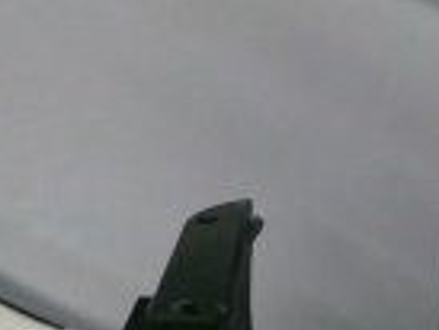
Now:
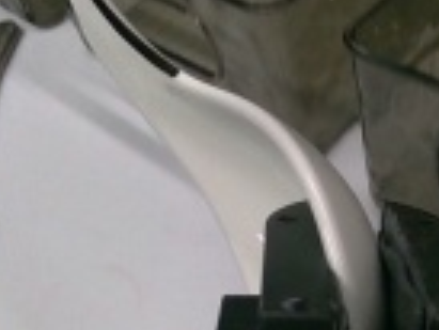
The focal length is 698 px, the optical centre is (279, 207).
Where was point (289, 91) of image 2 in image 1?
out of view
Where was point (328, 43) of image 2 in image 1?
out of view
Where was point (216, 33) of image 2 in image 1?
out of view
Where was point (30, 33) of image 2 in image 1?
out of view
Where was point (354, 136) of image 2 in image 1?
out of view
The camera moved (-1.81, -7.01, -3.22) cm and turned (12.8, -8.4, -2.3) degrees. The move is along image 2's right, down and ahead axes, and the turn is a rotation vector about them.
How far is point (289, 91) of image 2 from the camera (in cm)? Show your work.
Match in image 1: out of view, so can't triangulate
Estimated depth ≈ 24.0 cm
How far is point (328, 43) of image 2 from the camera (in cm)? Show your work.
Match in image 1: out of view, so can't triangulate
Estimated depth ≈ 24.0 cm
